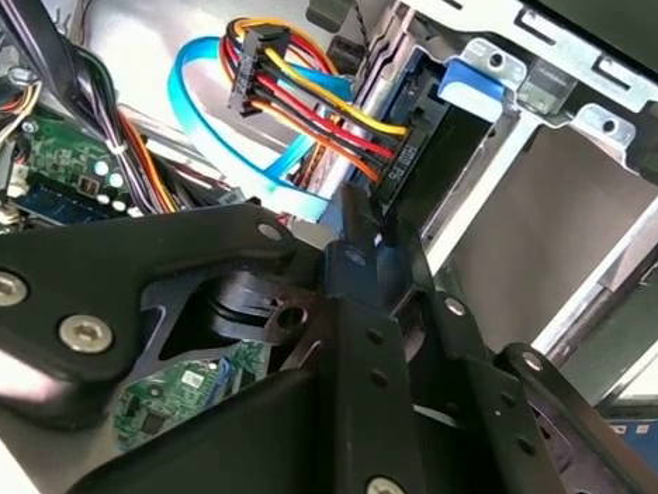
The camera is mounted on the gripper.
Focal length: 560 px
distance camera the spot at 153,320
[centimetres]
9.3 centimetres
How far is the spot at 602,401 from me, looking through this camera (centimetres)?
39.7 centimetres
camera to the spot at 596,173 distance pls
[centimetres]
21.2 centimetres
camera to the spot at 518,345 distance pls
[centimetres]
12.3 centimetres
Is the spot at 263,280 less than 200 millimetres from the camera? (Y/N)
Y
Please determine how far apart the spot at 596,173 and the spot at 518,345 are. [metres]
0.118 metres
